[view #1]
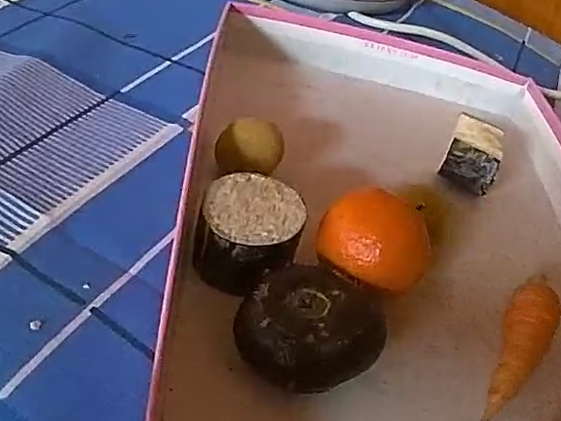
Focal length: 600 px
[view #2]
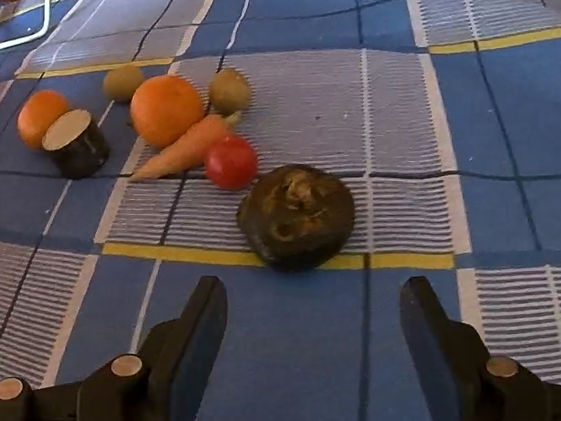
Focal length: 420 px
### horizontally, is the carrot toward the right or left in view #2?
Left

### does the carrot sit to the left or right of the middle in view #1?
Right

